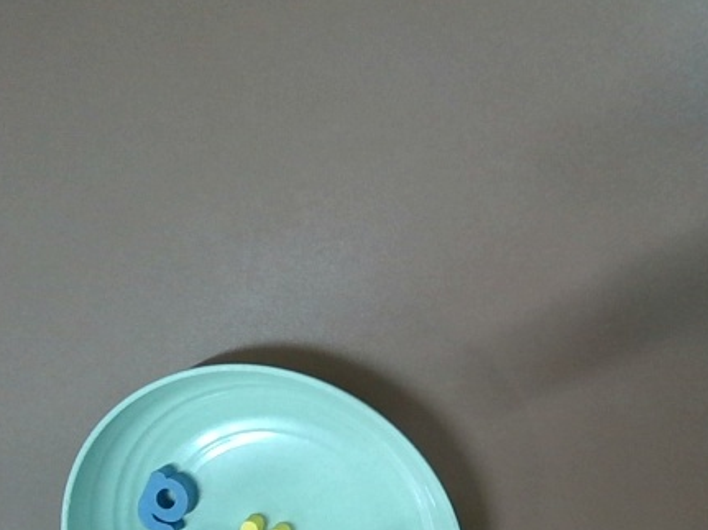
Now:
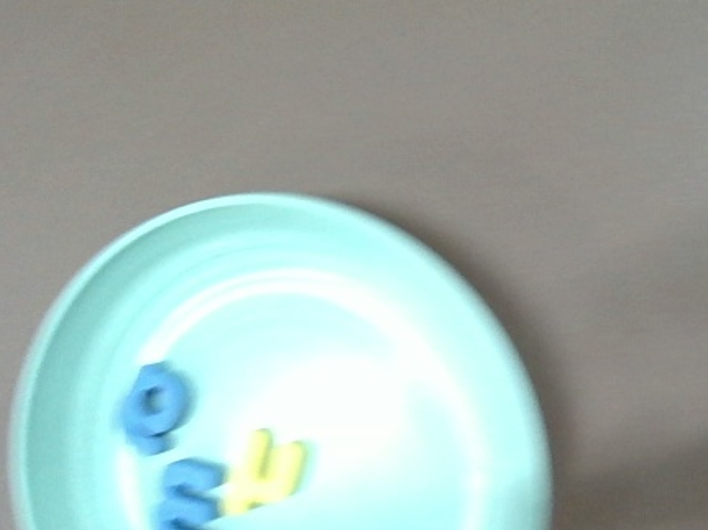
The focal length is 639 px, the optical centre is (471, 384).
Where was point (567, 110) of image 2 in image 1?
[478, 292]
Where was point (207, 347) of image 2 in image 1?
[206, 456]
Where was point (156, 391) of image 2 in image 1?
[166, 491]
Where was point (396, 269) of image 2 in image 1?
[353, 417]
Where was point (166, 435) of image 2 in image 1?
[178, 523]
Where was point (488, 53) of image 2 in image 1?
[417, 245]
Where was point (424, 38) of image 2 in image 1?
[366, 229]
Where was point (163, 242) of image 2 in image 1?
[168, 391]
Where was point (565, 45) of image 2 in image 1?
[476, 243]
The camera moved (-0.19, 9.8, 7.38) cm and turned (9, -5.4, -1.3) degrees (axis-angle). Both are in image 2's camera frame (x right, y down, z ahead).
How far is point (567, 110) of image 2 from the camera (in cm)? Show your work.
In image 1: (478, 292)
Lens distortion: small
With the camera's turn undone = (478, 292) rotated by (-9, 5.4, 1.3) degrees = (539, 394)
Shift in y = 394 - 110 = 284 px
Pixels from centre = 394 - 384 = 10 px
Depth = (focal length * move down - pixels from centre * move ahead) / shift = (639 * 9.8 - 10 * 7.38) / 284 = (6262.2 - 73.8) / 284 = 6188.4 / 284 = 21.8 cm
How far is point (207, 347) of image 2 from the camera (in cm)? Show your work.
In image 1: (206, 456)
Lens distortion: small
With the camera's turn undone = (206, 456) rotated by (-9, 5.4, 1.3) degrees = (265, 551)
Shift in y = 551 - 347 = 204 px
Pixels from centre = 551 - 384 = 167 px
Depth = (focal length * move down - pixels from centre * move ahead) / shift = (639 * 9.8 - 167 * 7.38) / 204 = (6262.2 - 1232.46) / 204 = 5029.74 / 204 = 24.7 cm
